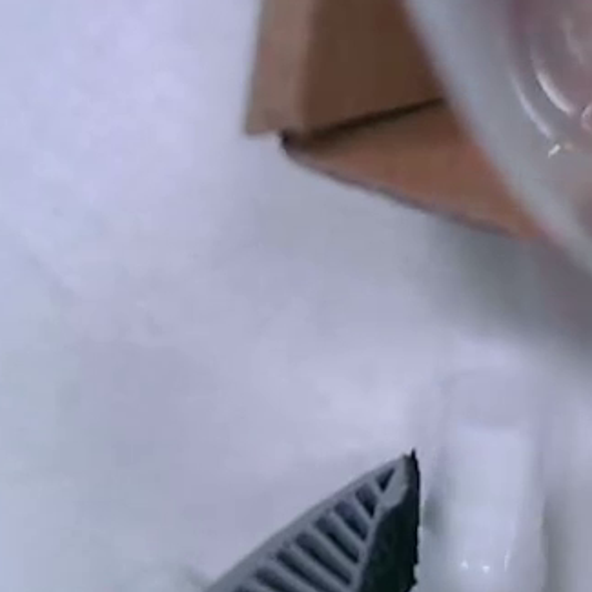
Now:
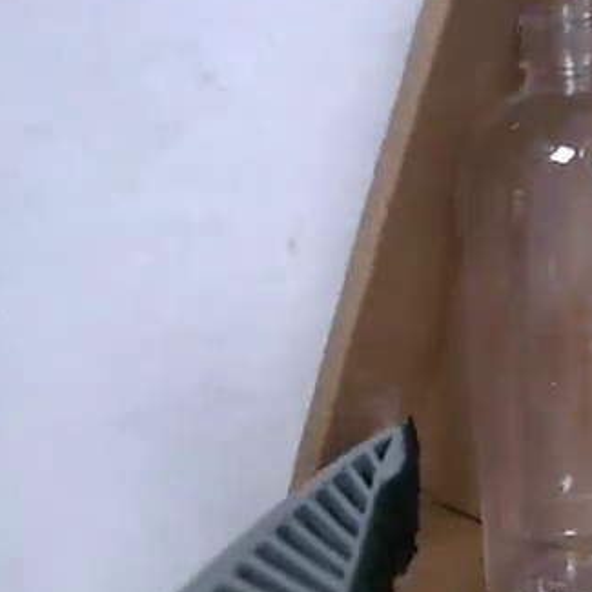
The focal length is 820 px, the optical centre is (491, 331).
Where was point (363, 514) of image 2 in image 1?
on the gripper
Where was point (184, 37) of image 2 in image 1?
out of view
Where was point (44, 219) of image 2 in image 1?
out of view
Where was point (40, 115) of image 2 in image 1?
out of view
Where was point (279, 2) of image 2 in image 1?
out of view
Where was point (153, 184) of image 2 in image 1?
out of view
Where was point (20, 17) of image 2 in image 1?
out of view
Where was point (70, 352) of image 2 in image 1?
out of view
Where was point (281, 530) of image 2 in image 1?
on the gripper
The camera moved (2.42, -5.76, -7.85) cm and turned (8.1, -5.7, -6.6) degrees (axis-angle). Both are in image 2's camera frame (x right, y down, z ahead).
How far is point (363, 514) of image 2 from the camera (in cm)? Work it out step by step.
Same point in image 1: it moves with the camera, so can't triangulate
Estimated depth ≈ 10.9 cm
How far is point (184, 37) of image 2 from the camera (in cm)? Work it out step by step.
Same point in image 1: out of view, so can't triangulate
Estimated depth ≈ 20.4 cm
